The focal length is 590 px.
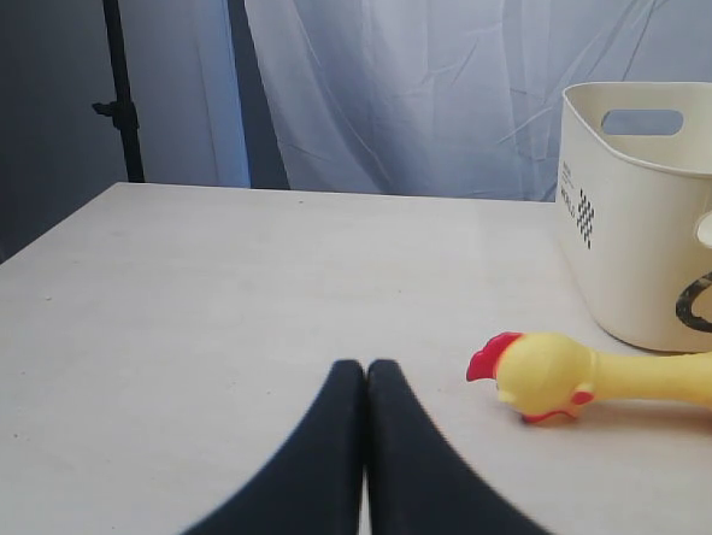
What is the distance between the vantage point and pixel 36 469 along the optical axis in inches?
14.24

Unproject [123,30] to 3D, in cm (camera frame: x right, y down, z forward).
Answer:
(-30.7, -31.3, 78.3)

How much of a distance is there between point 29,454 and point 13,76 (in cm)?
88.8

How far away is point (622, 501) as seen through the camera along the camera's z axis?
33.3cm

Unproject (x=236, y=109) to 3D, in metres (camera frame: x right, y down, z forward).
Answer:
(-0.209, -0.278, 1.035)

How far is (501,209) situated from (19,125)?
89.4cm

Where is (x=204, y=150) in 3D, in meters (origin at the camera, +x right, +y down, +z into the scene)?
(-0.295, -0.228, 1.148)

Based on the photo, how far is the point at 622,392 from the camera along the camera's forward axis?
0.361m

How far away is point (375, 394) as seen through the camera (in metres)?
0.101

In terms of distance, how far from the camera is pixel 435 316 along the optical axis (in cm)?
48.7

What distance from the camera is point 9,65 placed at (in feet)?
3.357

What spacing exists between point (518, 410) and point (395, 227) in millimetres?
296

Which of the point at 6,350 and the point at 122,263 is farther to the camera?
the point at 122,263

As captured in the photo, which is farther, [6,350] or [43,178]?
[43,178]

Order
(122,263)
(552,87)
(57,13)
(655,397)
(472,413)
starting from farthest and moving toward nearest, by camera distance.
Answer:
(57,13) > (552,87) > (122,263) > (472,413) > (655,397)

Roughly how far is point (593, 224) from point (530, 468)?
191mm

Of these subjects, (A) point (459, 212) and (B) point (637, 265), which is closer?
(B) point (637, 265)

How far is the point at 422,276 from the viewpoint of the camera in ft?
1.776

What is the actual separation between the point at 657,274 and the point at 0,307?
0.516m

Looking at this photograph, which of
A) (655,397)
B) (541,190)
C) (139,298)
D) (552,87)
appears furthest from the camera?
(541,190)

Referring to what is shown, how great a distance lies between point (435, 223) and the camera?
636 mm

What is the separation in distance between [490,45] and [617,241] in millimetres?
430

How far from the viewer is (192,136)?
1132mm
